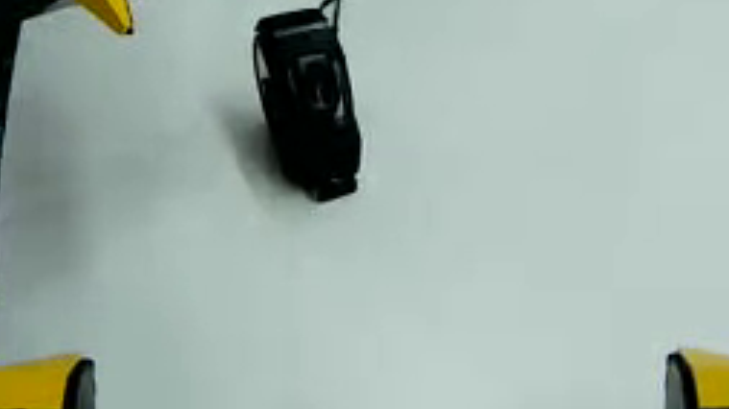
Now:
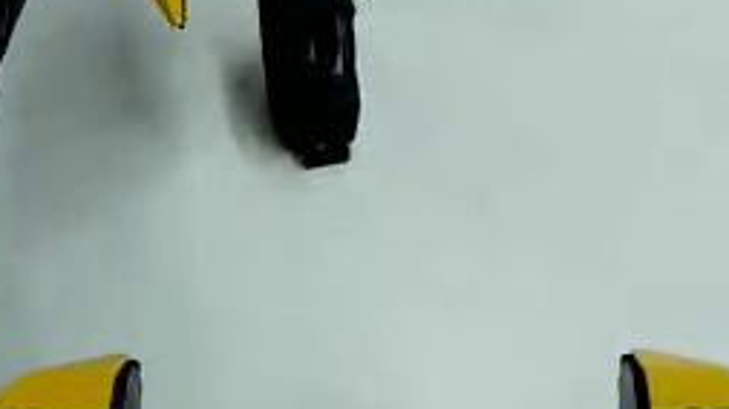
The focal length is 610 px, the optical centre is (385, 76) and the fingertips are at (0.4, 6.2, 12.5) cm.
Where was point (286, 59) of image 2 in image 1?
[293, 108]
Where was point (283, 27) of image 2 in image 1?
[285, 80]
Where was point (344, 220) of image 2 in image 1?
[358, 251]
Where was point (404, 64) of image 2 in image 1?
[389, 98]
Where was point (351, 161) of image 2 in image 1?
[359, 192]
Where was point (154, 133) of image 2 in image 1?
[165, 186]
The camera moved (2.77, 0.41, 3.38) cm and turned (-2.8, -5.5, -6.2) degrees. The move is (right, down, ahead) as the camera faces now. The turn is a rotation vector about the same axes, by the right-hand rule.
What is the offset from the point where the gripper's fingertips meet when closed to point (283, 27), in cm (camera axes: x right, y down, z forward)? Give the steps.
Same point in image 1: (285, 80)
Lens distortion: small
With the camera's turn undone = (285, 80) rotated by (2.8, 5.5, 6.2) degrees = (346, 43)
Parallax in x = 346 - 283 = 63 px
Pixels from centre = 346 - 385 = -39 px
Depth = (focal length * move right - pixels from centre * move ahead) / parallax = (610 * 2.77 - (-39) * 3.38) / 63 = (1689.7 - (-131.82)) / 63 = 1821.52 / 63 = 28.9 cm
Right of the camera = (x - centre x) * depth / focal length = (283 - 385) * 28.9 / 610 = -4.8 cm
Down from the camera = (y - centre y) * depth / focal length = (27 - 76) * 28.9 / 610 = -2.3 cm
From the fingertips = (right, down, depth) - fingertips = (-4.8, -2.3, 28.9) - (0.4, 6.2, 12.5) = (-5.2, -8.5, 16.4) cm
Between the fingers? no
